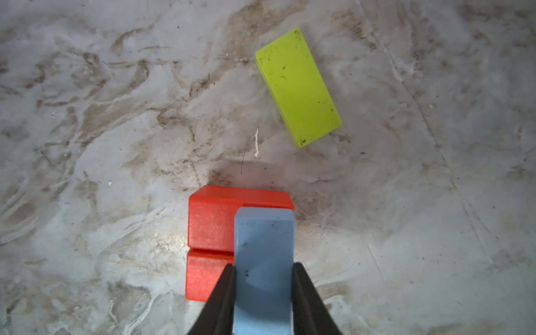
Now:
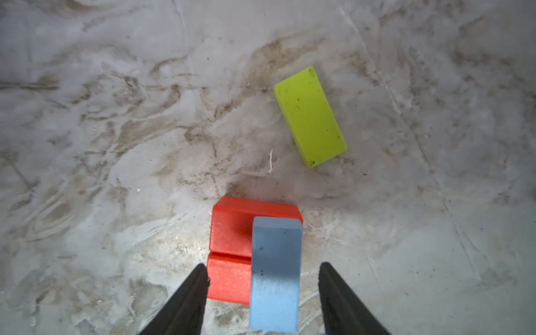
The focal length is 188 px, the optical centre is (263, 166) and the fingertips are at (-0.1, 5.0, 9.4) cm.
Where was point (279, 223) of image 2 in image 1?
[265, 214]
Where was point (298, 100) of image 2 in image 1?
[284, 69]
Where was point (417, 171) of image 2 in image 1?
[421, 147]
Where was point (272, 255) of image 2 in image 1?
[258, 251]
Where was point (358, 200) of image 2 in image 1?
[357, 182]
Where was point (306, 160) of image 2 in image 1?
[296, 139]
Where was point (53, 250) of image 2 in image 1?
[19, 255]
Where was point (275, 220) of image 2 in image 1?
[260, 211]
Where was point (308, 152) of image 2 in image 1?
[297, 129]
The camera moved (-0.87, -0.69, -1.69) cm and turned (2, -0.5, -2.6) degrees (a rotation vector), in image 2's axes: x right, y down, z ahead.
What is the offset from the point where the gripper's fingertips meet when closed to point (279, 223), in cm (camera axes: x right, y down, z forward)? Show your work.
Same point in image 1: (265, 214)
Lens distortion: small, but non-square pixels can throw off triangulation
Depth by eye ≈ 11.1 cm
Right of the camera ≈ 0.9 cm
Down from the camera ≈ 3.2 cm
Offset = (right, down, depth) - fingertips = (0.9, 3.2, 11.1) - (-0.1, 5.0, 9.4) = (1.0, -1.8, 1.7) cm
Between the fingers? no
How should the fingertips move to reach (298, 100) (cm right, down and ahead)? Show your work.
Same point in image 1: (284, 69)
Lens distortion: small
With the camera's turn undone = (284, 69) rotated by (-2, 0.5, 2.6) degrees = (289, 78)
Disparity in y = 78 - 100 = -22 px
Pixels from centre = 78 - 166 = -88 px
Depth = (focal length * move down - pixels from centre * move ahead) / disparity = (188 * (-0.69) - (-88) * (-1.69)) / (-22) = (-129.72 - 148.72) / (-22) = -278.44 / (-22) = 12.7 cm
Right of the camera ≈ 2.4 cm
Down from the camera ≈ -4.1 cm
Offset = (right, down, depth) - fingertips = (2.4, -4.1, 12.7) - (-0.1, 5.0, 9.4) = (2.5, -9.1, 3.3) cm
Between the fingers? no
